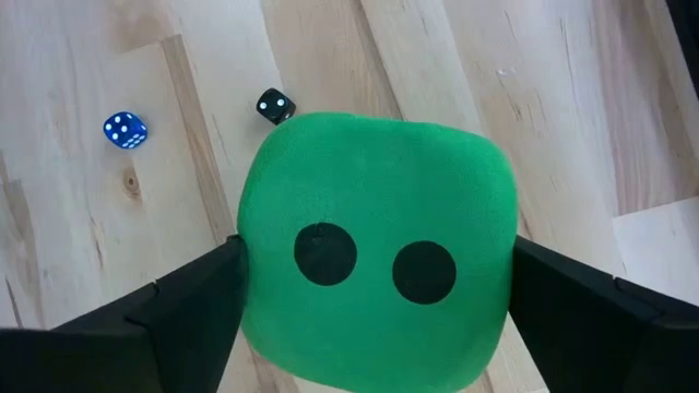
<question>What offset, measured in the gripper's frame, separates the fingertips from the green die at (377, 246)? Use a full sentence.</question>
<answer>The three-part move needed to put the fingertips on the green die at (377, 246) is 0.3cm left, 1.3cm up and 1.8cm back.</answer>
